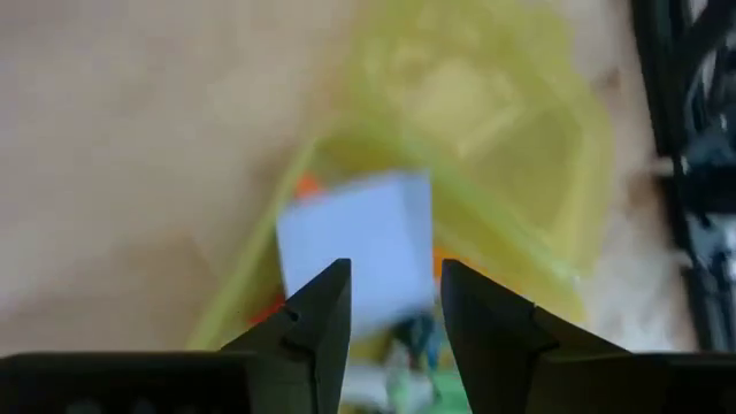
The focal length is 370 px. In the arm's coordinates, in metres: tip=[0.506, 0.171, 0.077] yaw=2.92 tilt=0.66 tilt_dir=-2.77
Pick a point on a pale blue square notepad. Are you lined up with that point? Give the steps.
Pale blue square notepad: at (359, 250)
Where the gripper would land if lowered vertically: (323, 252)
Error right in the image ≈ 0.016 m
Error up in the image ≈ 0.001 m
Image right, in the arm's axes = (cos(yaw), sin(yaw)) = (cos(2.92), sin(2.92)) = (-0.976, 0.220)
Image up, in the arm's axes = (-sin(yaw), cos(yaw)) = (-0.220, -0.976)
Move = error right * image right + error up * image up = 0.016 * (-0.976, 0.220) + 0.001 * (-0.220, -0.976) = (-0.016, 0.003) m
New position = tip + move = (0.506, 0.171) + (-0.016, 0.003) = (0.490, 0.174) m
Length of the move = sqrt((-0.016)^2 + 0.003^2) = 0.016 m
Lined up (within 0.02 m)? 0.016 < 0.02, so yes
